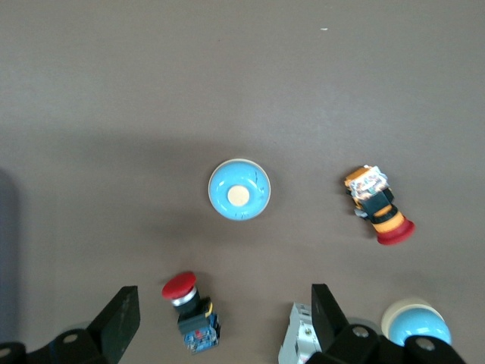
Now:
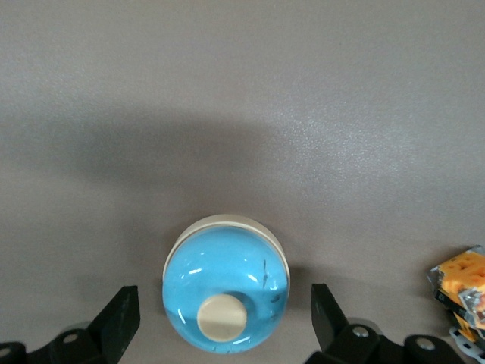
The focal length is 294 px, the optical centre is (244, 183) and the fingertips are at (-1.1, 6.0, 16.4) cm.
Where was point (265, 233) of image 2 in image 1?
[255, 163]
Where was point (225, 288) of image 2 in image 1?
[238, 183]
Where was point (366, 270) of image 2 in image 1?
[310, 181]
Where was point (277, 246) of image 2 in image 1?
[262, 169]
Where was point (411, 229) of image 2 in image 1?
[330, 158]
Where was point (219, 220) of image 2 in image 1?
[232, 159]
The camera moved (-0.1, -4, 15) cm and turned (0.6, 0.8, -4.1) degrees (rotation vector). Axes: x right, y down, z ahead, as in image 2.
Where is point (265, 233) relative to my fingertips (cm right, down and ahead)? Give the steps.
Match in image 1: (255, 163)
Lens distortion: small
Without the rotation = (255, 163) rotated by (-0.6, -0.8, 4.1) degrees = (252, 167)
Disparity in y = 167 − 233 = -66 px
Pixels from centre = 167 − 183 = -16 px
Depth = (focal length × move down − pixels from centre × move ahead) ÷ disparity = (294 × (-4) − (-16) × 15) ÷ (-66) = (-1176 − (-240)) ÷ (-66) = -936 ÷ (-66) = 14.2 cm
Right of the camera = (x − centre x) × depth ÷ focal length = (265 − 244) × 14.2 ÷ 294 = 1.0 cm
Down from the camera = (y − centre y) × depth ÷ focal length = (233 − 183) × 14.2 ÷ 294 = 2.4 cm
From the fingertips = (right, down, depth) − fingertips = (1.0, 2.4, 14.2) − (-1.1, 6.0, 16.4) = (2.1, -3.6, -2.2) cm
Would the fingertips close on that exact spot? no
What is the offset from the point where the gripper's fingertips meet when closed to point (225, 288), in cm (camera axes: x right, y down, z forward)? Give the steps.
Match in image 1: (238, 183)
Lens distortion: small
Without the rotation = (238, 183) rotated by (-0.6, -0.8, 4.1) degrees = (234, 186)
Disparity in y = 186 − 288 = -102 px
Pixels from centre = 186 − 183 = 3 px
Depth = (focal length × move down − pixels from centre × move ahead) ÷ disparity = (294 × (-4) − 3 × 15) ÷ (-102) = (-1176 − 45) ÷ (-102) = -1221 ÷ (-102) = 12.0 cm
Right of the camera = (x − centre x) × depth ÷ focal length = (225 − 244) × 12.0 ÷ 294 = -0.8 cm
Down from the camera = (y − centre y) × depth ÷ focal length = (288 − 183) × 12.0 ÷ 294 = 4.3 cm
From the fingertips = (right, down, depth) − fingertips = (-0.8, 4.3, 12.0) − (-1.1, 6.0, 16.4) = (0.3, -1.7, -4.4) cm
Would the fingertips close on that exact spot? no
